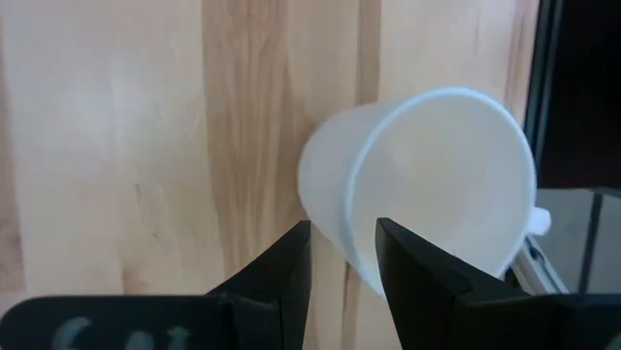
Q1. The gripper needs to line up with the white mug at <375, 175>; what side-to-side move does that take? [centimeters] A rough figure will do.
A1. 3cm right

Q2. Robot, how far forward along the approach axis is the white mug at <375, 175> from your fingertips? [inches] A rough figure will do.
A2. 4in

